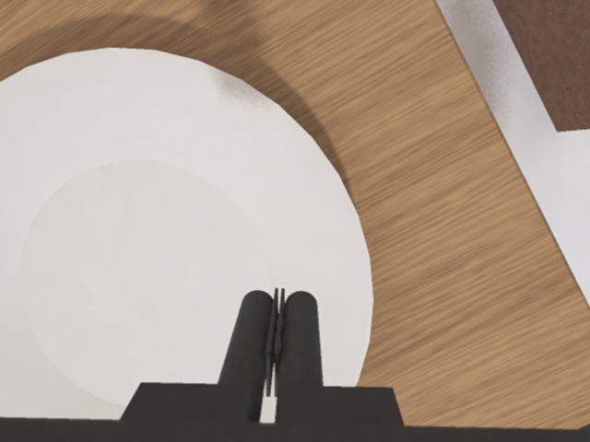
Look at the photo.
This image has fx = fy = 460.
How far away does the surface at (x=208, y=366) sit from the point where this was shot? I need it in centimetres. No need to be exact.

22 cm.

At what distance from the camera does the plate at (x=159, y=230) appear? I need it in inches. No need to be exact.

8 in.

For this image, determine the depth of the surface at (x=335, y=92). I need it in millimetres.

204 mm.

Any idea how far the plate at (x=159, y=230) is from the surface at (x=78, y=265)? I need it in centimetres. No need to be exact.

4 cm.

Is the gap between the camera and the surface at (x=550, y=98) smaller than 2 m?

Yep.

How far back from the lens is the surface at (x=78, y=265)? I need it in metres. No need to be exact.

0.22 m.

